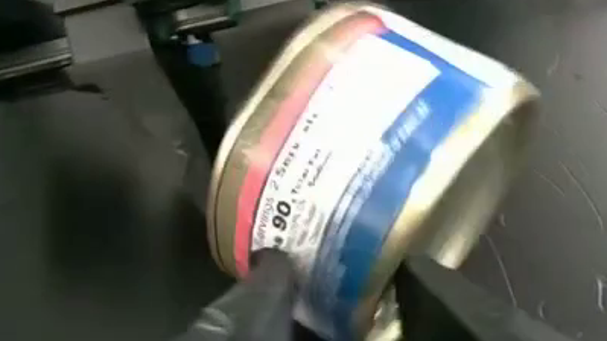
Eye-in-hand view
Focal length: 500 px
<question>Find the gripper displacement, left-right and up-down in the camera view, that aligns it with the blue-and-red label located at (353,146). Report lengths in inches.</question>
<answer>Jog 0.0 inches to the left and 1.1 inches up.</answer>
